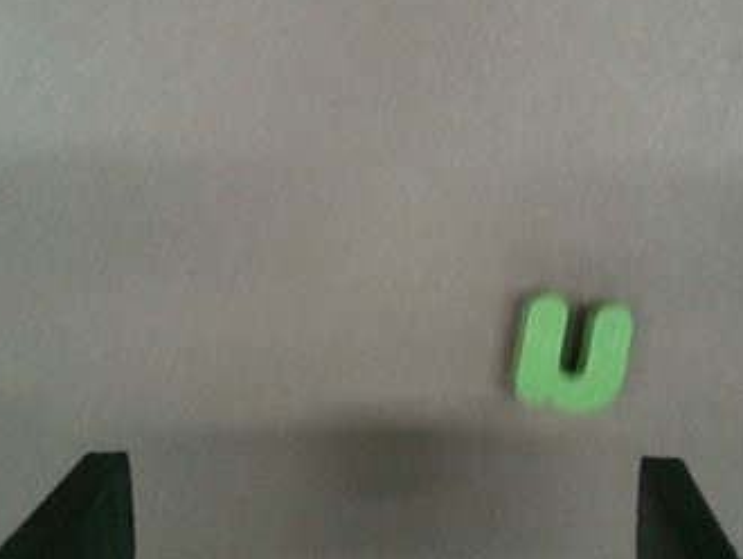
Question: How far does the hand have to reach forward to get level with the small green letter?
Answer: 1.0 inches.

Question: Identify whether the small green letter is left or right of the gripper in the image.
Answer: Right.

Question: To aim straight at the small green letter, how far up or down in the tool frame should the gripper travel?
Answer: Up: 0.5 inches.

